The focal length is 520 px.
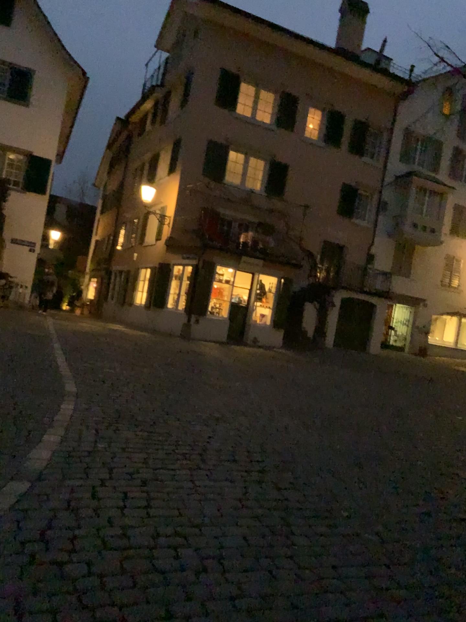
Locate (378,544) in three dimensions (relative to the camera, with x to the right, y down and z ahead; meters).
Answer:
(0.90, 1.48, 3.18)

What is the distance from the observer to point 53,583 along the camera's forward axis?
7.46 feet

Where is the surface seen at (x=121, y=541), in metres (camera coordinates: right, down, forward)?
(-0.58, 1.24, 2.71)

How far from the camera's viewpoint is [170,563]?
2578 mm

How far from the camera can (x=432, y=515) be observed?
12.4 feet

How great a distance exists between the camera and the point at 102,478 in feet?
11.5

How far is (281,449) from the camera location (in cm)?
490

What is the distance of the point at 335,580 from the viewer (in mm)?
2688

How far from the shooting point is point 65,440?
4.20 metres

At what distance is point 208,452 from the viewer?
4.51m

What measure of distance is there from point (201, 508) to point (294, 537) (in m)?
0.61

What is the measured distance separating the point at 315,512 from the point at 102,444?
1.80 metres

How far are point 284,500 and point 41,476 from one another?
65.5 inches

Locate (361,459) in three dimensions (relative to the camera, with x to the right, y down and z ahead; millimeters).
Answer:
(1229, 1470, 4910)

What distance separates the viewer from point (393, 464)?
487 cm
